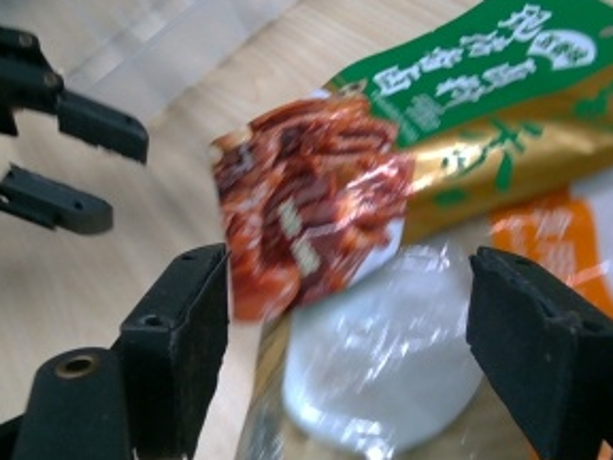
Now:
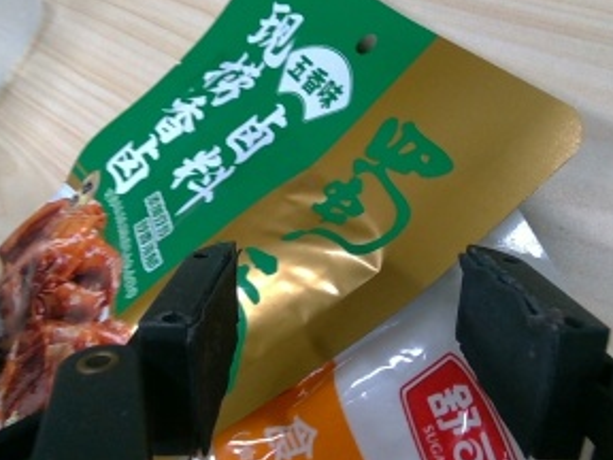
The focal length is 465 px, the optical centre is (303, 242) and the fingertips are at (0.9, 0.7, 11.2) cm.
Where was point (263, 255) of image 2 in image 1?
[531, 128]
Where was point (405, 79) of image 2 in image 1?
out of view
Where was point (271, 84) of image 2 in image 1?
[520, 48]
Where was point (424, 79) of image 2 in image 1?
out of view
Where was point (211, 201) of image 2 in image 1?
[477, 101]
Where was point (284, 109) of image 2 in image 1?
[533, 61]
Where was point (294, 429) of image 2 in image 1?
[554, 219]
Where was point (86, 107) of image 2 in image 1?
[344, 44]
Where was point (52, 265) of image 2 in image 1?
[320, 127]
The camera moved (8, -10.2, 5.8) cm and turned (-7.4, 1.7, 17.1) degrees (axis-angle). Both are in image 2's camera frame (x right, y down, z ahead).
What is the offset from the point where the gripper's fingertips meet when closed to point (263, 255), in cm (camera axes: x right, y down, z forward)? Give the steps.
In image 1: (531, 128)
Lens distortion: small
Corrected for the turn = (531, 128) rotated by (7.4, -1.7, -17.1) degrees = (471, 1)
Disparity in y = 1 - 255 = -254 px
Pixels from centre = 1 - 242 = -241 px
Depth = (focal length * move down - pixels from centre * move ahead) / disparity = (465 * (-10.2) - (-241) * 5.8) / (-254) = (-4743 - (-1397.8)) / (-254) = -3345.2 / (-254) = 13.2 cm
Right of the camera = (x - centre x) * depth / focal length = (263 - 303) * 13.2 / 465 = -1.1 cm
Down from the camera = (y - centre y) * depth / focal length = (255 - 242) * 13.2 / 465 = 0.4 cm
Offset = (right, down, depth) - fingertips = (-1.1, 0.4, 13.2) - (0.9, 0.7, 11.2) = (-2.0, -0.3, 2.0) cm
Would the fingertips close on that exact spot? no
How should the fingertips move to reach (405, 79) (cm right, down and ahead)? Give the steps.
In image 1: out of view, so can't triangulate
Depth ~ 13.4 cm
Right of the camera = (x - centre x) * depth / focal length = (405 - 303) * 13.4 / 465 = 2.9 cm
Down from the camera = (y - centre y) * depth / focal length = (79 - 242) * 13.4 / 465 = -4.7 cm
Offset = (right, down, depth) - fingertips = (2.9, -4.7, 13.4) - (0.9, 0.7, 11.2) = (2.0, -5.4, 2.2) cm
Would the fingertips close on that exact spot? no
